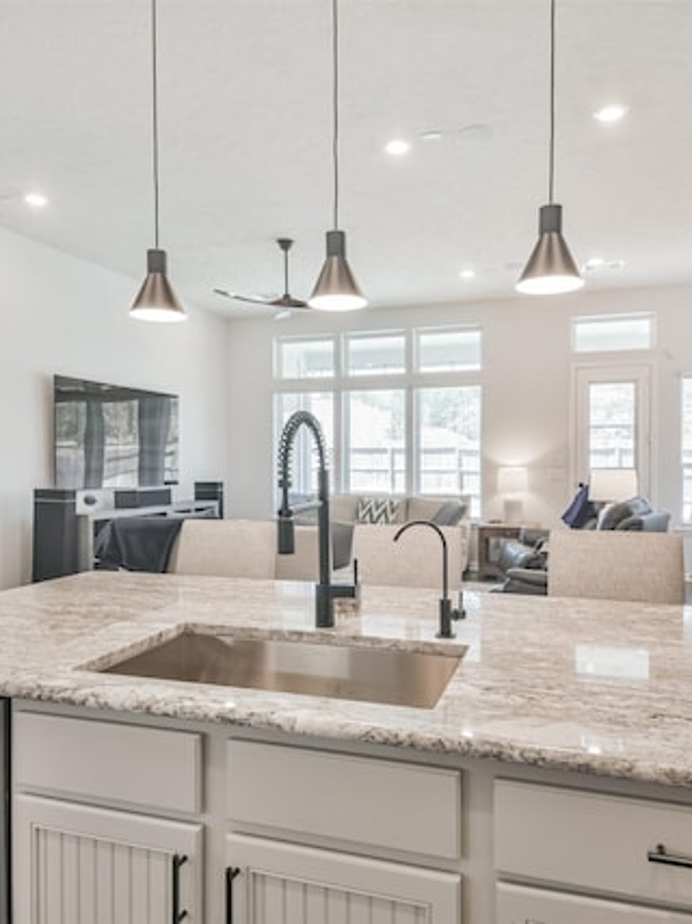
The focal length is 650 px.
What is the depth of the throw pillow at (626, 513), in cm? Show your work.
Opposite edges: (596, 523), (651, 509)
True size ≈ 40.3 cm
Size in the image = √((651 − 596)² + (523 − 509)²) = 57 px
Depth = focal length × true size / size in the image = 650 × 40.3 / 57 = 459.6 cm
